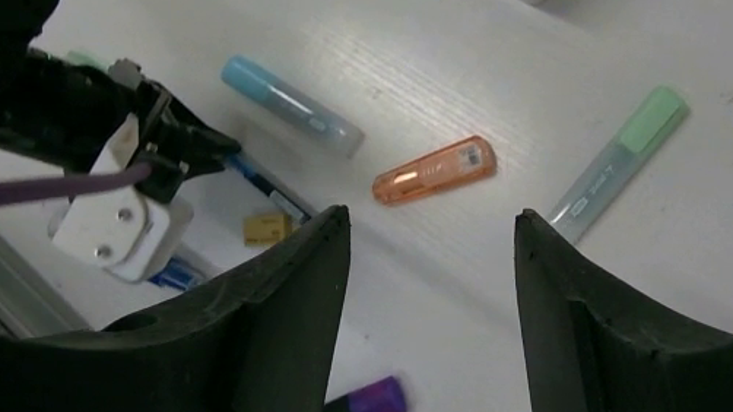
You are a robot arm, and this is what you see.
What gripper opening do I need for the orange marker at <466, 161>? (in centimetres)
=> Something like 2.4 centimetres.
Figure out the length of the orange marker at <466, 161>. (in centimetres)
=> It measures roughly 8.7 centimetres.
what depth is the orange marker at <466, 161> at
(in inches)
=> Estimated at 14.7 inches.
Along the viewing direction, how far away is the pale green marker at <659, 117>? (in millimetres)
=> The camera is 349 millimetres from the pale green marker at <659, 117>.
